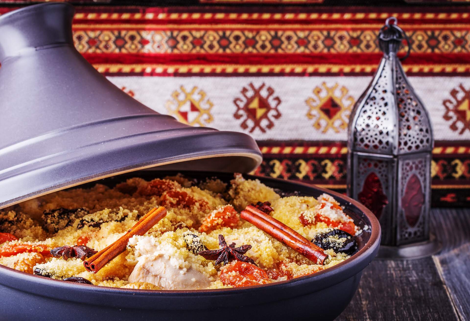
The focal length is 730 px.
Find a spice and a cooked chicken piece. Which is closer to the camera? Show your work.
Spice: at (283, 234), depth ≈ 59.0 cm
Cooked chicken piece: at (165, 269), depth ≈ 52.5 cm
Depths: 52.5 < 59.0
Closer: cooked chicken piece
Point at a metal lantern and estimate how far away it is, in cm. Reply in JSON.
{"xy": [392, 154], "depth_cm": 82.5}
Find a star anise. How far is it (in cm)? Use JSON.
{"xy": [227, 253], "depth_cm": 55.2}
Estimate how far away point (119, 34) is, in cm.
105.8
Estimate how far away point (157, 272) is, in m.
0.52
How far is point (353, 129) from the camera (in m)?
0.86
